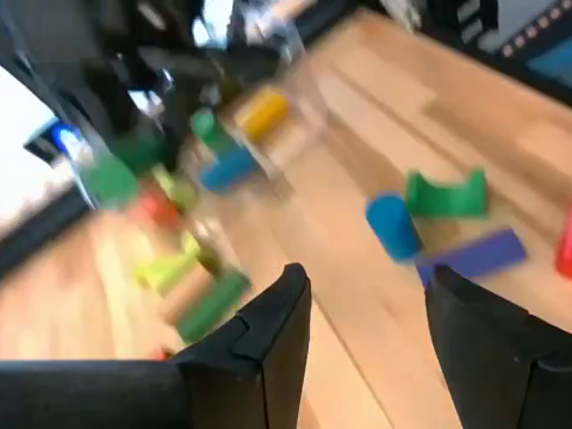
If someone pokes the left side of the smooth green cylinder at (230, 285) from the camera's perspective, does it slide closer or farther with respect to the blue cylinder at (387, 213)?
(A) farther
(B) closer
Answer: (B) closer
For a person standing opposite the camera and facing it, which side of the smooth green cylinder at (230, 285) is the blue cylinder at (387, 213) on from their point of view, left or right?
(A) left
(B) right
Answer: (A) left
